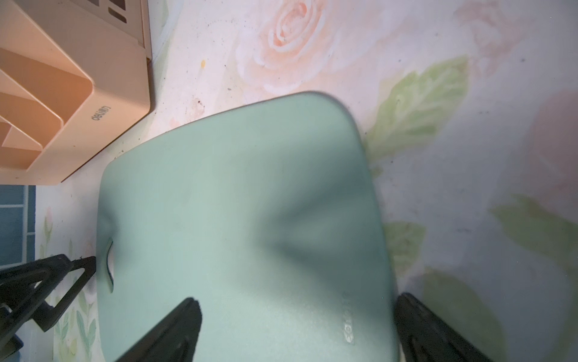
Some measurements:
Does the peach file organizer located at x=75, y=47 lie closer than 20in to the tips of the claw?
yep
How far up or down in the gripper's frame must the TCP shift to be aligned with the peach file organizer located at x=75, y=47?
4.2in up
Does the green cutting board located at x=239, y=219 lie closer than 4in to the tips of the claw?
yep
